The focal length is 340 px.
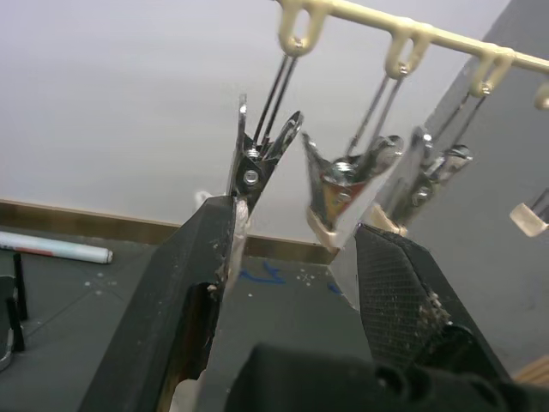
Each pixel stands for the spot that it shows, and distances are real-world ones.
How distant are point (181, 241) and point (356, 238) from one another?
5.7 centimetres

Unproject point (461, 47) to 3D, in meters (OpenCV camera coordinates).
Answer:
(0.104, -0.087, 0.182)

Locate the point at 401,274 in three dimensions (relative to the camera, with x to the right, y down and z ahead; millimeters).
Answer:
(30, 16, 78)

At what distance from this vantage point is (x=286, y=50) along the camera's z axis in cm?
16.1

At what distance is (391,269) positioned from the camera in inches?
3.22

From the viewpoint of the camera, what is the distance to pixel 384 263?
3.37 inches

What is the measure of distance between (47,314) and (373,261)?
0.817m

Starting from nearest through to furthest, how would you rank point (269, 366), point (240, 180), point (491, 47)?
point (269, 366)
point (240, 180)
point (491, 47)

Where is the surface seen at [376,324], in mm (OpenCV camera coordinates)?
(25, 29, 82)

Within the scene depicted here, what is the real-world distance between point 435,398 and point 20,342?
32.00 inches

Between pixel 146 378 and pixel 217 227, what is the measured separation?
34 millimetres

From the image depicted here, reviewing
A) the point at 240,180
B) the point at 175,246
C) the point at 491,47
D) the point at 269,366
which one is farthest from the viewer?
the point at 491,47

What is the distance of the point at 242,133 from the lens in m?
0.143

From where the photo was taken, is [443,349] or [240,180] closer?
[443,349]

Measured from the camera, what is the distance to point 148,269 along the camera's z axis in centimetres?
6.9

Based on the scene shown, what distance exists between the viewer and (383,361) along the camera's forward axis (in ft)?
0.248

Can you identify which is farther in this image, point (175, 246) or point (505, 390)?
point (175, 246)

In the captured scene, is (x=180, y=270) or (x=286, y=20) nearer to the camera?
(x=180, y=270)

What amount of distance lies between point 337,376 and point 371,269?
1.73 inches

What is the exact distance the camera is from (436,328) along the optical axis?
65 millimetres

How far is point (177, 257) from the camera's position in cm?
7.0

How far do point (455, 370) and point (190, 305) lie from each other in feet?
0.172

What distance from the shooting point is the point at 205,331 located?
6.8 cm
